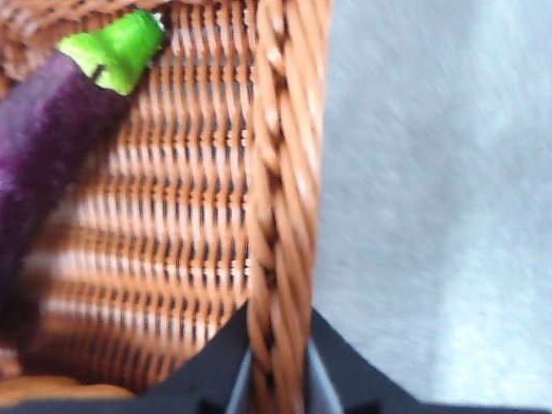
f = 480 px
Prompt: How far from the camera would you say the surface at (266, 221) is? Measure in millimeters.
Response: 98 millimeters.

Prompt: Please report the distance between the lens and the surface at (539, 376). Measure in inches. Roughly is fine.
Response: 6 inches.

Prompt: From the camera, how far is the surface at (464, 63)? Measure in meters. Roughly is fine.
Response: 0.18 meters.

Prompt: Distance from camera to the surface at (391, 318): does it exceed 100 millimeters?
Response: Yes.

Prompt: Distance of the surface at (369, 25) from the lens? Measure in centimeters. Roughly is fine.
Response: 19 centimeters.

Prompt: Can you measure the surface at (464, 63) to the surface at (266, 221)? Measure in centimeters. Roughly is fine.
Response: 12 centimeters.

